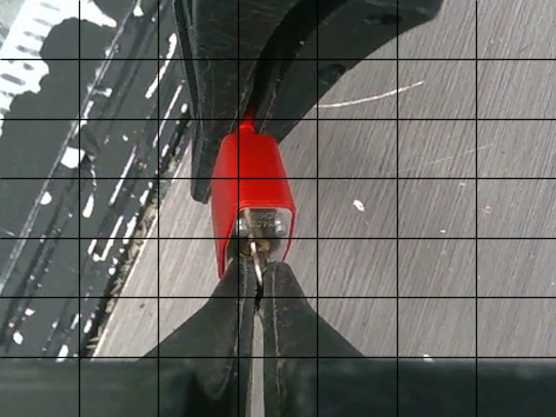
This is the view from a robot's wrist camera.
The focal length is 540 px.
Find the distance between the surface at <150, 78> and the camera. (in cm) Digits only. 35.2
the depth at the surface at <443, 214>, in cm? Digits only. 35.2
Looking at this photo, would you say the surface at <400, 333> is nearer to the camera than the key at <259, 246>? Nope
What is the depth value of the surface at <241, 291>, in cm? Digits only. 11.7
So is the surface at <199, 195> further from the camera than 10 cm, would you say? Yep
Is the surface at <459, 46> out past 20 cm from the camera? Yep
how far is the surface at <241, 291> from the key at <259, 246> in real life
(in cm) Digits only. 2.7
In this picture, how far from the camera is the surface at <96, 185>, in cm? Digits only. 33.8
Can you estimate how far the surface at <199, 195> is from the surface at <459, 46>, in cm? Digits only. 25.0
